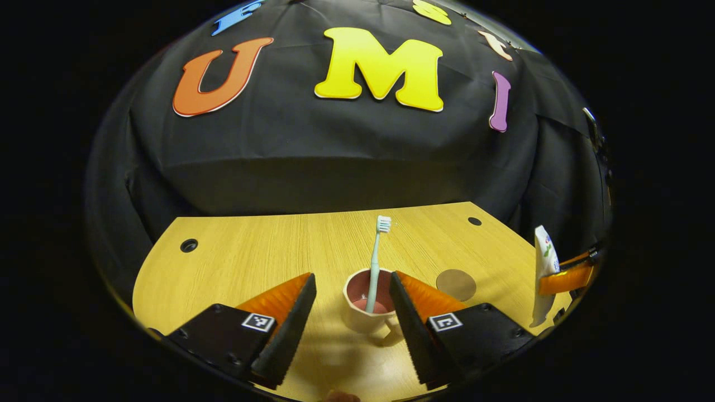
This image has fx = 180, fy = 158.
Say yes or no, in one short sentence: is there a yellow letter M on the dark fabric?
Yes, there is a yellow letter M on the dark fabric.

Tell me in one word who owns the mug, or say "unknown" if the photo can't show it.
Unknown

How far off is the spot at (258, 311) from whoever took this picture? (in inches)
3.1 in

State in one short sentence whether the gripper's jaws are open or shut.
The gripper's jaws are open.

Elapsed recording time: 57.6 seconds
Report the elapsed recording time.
57.6 seconds

